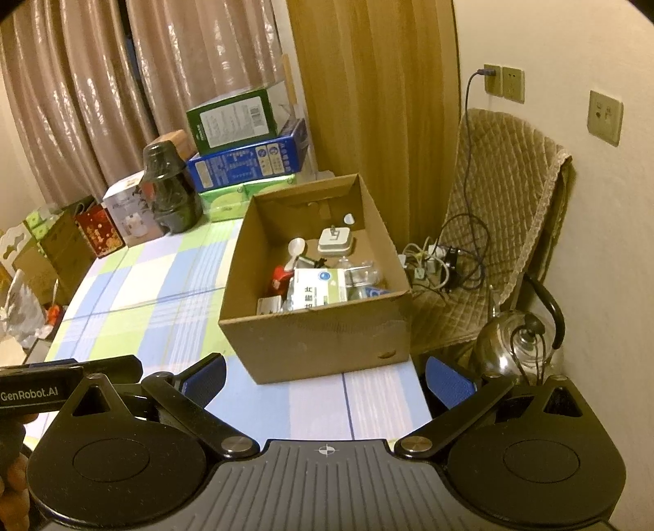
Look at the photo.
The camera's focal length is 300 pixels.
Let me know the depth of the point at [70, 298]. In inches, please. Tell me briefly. 43.6 inches, roughly.
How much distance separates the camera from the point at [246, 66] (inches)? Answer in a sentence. It's roughly 49.6 inches from the lens.
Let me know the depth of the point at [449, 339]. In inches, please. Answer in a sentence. That's 31.2 inches.
